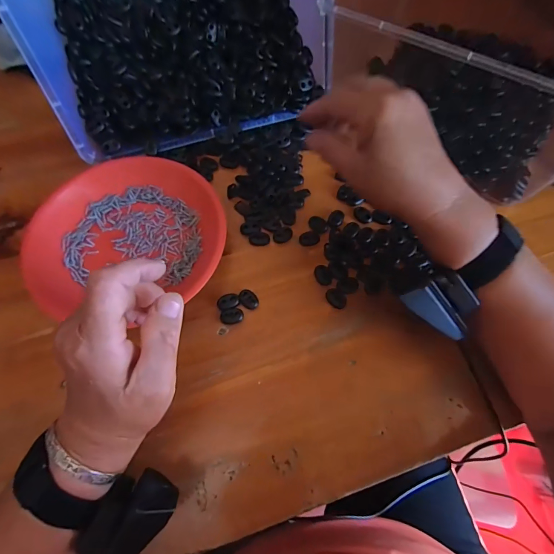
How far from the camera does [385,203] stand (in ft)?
0.829

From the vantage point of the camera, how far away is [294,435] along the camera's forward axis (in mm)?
293

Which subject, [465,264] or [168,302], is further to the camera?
[465,264]

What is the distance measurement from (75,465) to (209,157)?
0.330m

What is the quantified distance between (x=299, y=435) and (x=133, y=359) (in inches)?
6.51

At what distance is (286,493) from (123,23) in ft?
1.692

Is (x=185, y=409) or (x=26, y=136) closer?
(x=185, y=409)

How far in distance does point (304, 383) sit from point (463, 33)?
1.730 feet

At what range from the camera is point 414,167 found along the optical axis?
9.21 inches

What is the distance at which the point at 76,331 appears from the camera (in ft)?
0.607

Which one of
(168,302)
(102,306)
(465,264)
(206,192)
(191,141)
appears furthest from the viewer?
(191,141)

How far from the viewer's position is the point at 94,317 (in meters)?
0.183

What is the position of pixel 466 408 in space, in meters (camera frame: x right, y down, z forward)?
(0.168, 0.116, 0.301)

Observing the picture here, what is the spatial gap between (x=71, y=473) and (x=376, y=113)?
300mm

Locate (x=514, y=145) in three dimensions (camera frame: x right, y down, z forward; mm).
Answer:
(284, -157, 407)

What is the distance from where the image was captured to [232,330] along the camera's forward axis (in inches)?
12.94

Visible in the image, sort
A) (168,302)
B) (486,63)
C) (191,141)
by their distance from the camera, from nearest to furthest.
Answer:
1. (168,302)
2. (486,63)
3. (191,141)

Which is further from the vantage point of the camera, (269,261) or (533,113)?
(533,113)

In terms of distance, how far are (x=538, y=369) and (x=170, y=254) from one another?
336mm

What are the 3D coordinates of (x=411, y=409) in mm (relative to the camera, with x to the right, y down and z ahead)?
(119, 118, 303)

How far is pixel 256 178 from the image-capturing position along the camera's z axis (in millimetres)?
385

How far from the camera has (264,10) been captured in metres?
0.392

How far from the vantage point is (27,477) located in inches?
8.26
